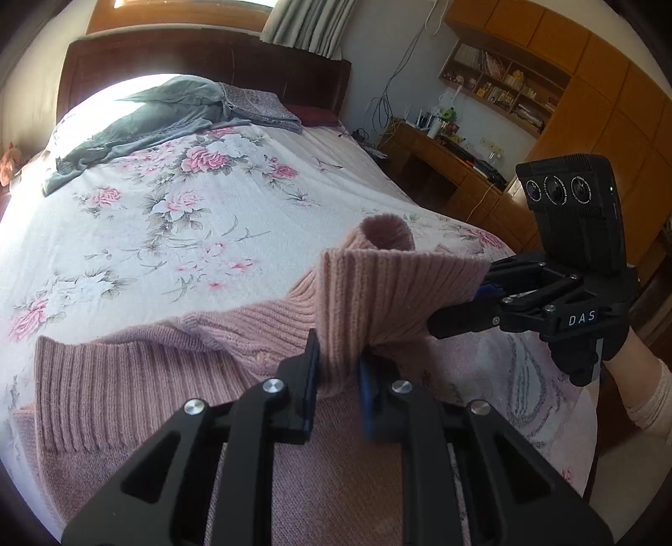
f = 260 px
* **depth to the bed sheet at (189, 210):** 0.49 m.
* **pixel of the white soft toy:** Not in this picture.
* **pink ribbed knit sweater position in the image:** (168, 370)
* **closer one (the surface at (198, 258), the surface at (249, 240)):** The surface at (198, 258).
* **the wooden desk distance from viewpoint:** 1.82 m.
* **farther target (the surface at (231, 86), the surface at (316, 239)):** The surface at (231, 86).
